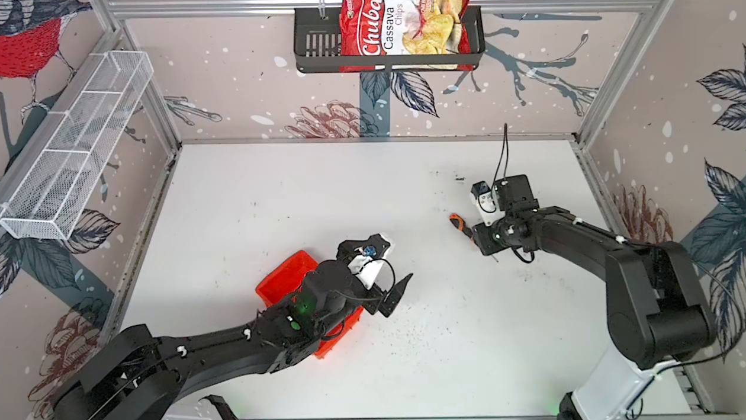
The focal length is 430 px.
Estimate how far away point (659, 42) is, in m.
0.988
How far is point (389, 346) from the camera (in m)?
0.866
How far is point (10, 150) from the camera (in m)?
0.708
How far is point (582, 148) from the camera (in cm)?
126.9
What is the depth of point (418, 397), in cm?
80.9
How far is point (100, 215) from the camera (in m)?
0.948
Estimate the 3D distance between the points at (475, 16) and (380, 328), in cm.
69.7
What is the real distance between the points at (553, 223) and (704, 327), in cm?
22.3
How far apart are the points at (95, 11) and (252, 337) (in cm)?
79.7
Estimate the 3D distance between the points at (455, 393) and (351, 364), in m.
0.203
